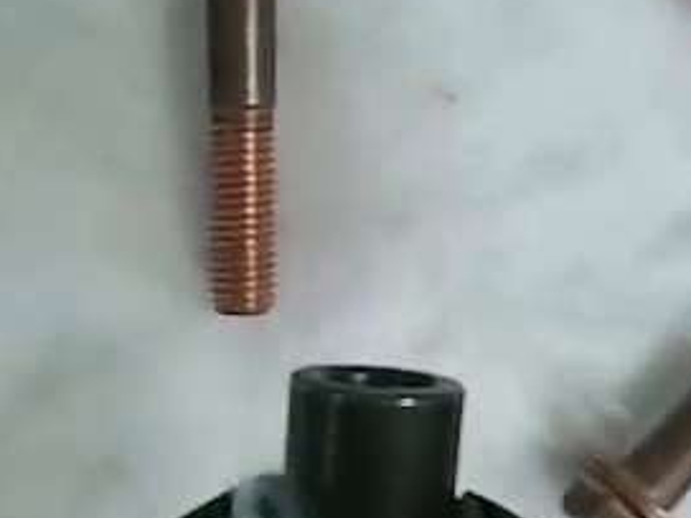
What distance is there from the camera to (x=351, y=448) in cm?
11.5

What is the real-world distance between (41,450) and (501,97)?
8.5 cm

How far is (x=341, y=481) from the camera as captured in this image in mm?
115

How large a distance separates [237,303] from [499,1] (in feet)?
0.188

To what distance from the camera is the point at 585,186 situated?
167 millimetres

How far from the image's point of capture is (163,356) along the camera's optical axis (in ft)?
0.556

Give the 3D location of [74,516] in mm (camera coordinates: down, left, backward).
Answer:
(38, 40, -170)

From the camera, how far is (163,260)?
0.169m

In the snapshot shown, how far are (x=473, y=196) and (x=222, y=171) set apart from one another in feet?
0.120

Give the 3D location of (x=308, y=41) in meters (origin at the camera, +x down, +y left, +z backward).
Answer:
(-0.031, 0.005, -0.168)

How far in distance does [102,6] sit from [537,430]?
88 millimetres

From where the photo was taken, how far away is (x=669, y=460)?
0.513ft

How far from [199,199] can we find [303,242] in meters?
0.016

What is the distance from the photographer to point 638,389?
16.7cm

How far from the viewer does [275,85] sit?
6.42 inches

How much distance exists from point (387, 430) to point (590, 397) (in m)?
0.062

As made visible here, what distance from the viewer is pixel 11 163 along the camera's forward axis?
170mm

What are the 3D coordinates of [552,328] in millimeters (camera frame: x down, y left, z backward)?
(10, -30, -167)
